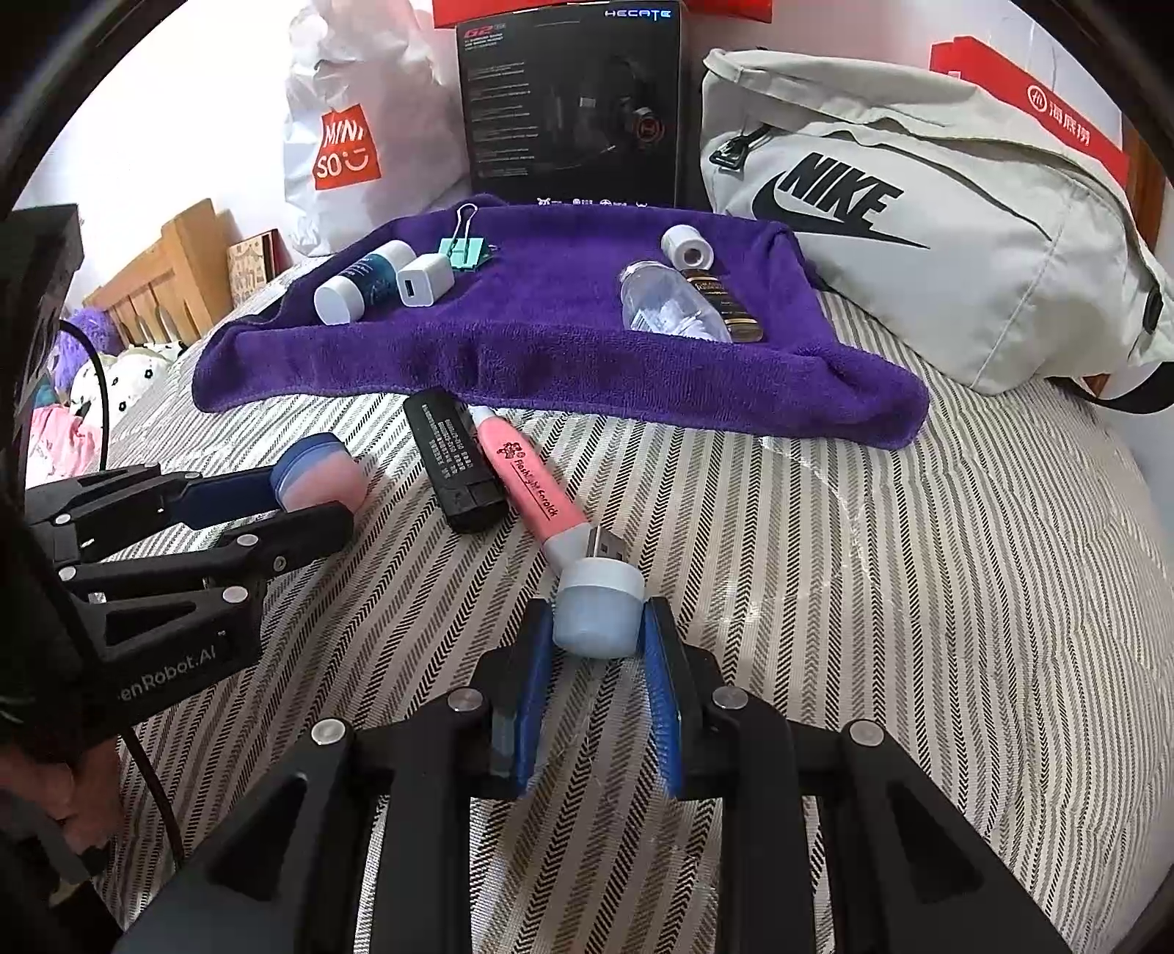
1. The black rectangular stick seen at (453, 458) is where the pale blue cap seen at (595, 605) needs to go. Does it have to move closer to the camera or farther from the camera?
Farther
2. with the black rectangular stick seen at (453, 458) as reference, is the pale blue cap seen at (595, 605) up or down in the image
Down
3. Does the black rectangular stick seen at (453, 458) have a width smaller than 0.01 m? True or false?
False
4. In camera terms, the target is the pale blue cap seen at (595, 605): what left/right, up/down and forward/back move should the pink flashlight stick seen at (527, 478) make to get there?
0.023 m right, 0.033 m down, 0.043 m back
